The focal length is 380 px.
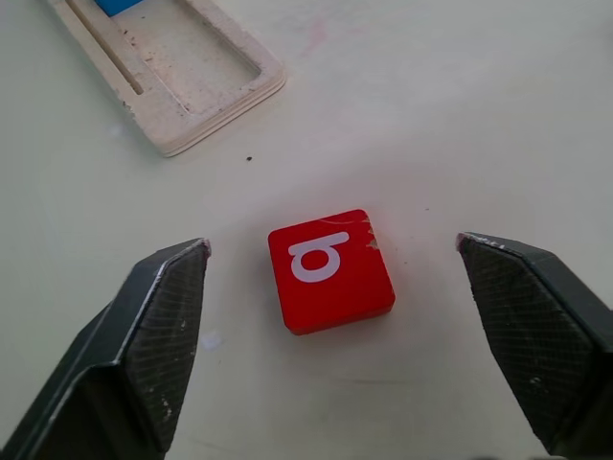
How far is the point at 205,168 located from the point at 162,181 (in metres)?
0.017

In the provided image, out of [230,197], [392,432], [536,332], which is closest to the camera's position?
[536,332]

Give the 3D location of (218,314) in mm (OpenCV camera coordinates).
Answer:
(-25, 25, 112)

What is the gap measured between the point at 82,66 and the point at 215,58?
66 mm

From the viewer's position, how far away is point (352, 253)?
0.107 meters

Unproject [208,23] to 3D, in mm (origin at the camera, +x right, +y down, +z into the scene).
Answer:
(-42, -94, 170)

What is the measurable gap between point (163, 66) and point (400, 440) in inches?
6.51

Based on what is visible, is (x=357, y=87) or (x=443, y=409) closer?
(x=443, y=409)

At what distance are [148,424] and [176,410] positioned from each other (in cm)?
1.1

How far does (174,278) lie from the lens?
7.5cm

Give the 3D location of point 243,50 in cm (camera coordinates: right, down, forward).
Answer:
(-2.4, -7.5, 15.7)

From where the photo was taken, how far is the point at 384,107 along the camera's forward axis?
140 millimetres

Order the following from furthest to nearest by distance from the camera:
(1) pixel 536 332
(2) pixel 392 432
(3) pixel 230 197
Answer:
(3) pixel 230 197, (2) pixel 392 432, (1) pixel 536 332

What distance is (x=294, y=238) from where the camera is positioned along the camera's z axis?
113 mm

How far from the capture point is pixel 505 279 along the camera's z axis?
0.256ft

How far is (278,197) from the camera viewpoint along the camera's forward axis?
129 mm

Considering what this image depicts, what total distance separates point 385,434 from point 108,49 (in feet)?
0.618

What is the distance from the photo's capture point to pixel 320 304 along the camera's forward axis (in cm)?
10.2

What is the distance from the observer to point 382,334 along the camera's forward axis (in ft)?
0.338

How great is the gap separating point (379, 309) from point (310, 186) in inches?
1.96

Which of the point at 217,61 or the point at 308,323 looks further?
the point at 217,61

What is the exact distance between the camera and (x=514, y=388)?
76 mm

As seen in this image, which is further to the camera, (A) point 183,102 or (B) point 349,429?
(A) point 183,102
